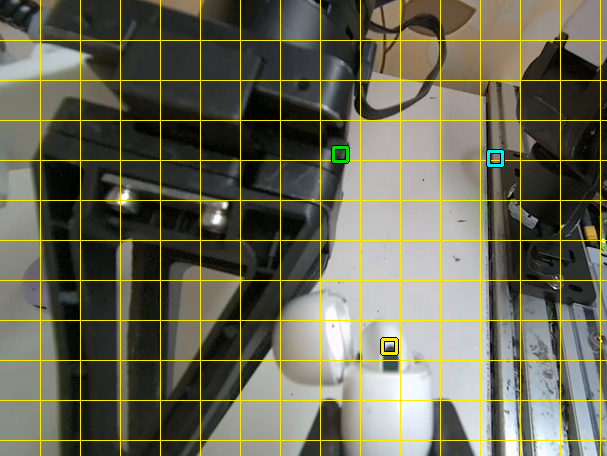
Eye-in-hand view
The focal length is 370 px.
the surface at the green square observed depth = 10 cm.
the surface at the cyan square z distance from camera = 41 cm.
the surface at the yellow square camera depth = 8 cm.
